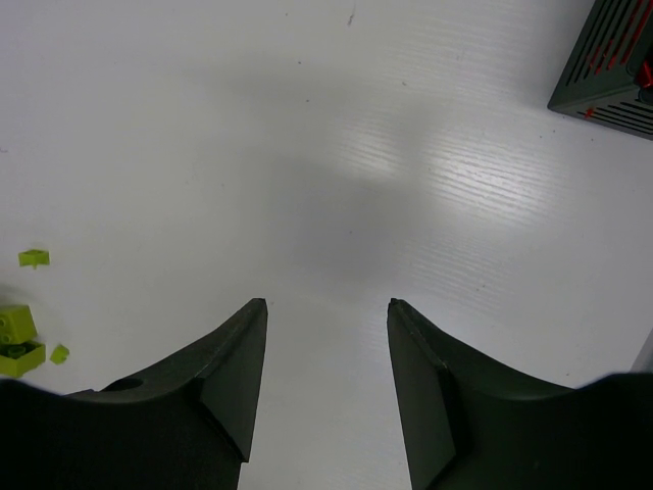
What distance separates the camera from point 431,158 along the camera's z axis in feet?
0.937

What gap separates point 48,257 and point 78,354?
3.83 inches

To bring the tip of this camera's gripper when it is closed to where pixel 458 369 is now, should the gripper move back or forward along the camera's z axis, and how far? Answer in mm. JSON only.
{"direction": "back", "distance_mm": 67}

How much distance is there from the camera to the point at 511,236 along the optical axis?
28.8cm

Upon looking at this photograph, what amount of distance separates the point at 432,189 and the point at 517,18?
12.1 centimetres

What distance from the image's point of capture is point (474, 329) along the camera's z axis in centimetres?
30.9

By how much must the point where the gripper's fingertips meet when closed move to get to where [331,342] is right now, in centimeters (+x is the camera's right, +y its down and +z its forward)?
(0.0, 5.5, 18.4)

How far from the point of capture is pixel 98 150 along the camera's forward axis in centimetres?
32.9

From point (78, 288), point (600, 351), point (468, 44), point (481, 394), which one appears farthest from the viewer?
point (78, 288)

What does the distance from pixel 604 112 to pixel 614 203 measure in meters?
0.076

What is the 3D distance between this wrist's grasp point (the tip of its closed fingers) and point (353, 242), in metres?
0.164

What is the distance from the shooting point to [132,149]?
324 mm

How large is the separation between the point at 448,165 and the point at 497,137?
0.037 metres

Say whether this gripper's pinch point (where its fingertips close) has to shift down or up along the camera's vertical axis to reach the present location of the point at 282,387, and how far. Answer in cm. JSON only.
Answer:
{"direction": "down", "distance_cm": 9.9}

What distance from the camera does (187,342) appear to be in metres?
0.358

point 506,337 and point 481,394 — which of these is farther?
point 506,337

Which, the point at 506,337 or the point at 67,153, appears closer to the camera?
the point at 506,337

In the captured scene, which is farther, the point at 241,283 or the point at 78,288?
the point at 78,288

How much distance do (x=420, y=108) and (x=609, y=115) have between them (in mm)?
112

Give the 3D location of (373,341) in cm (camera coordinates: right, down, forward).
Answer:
(3.2, 7.4, 32.6)

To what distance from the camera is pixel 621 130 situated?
0.255 meters

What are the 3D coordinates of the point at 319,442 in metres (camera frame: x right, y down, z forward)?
(-0.013, 0.173, 0.359)

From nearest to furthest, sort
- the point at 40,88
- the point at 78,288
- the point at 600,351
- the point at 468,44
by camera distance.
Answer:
the point at 468,44 < the point at 600,351 < the point at 40,88 < the point at 78,288

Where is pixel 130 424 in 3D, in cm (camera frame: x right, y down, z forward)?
(-2.4, 2.1, 4.7)

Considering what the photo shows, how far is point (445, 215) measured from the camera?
293 millimetres

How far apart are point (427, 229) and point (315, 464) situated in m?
0.239

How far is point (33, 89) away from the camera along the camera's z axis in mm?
326
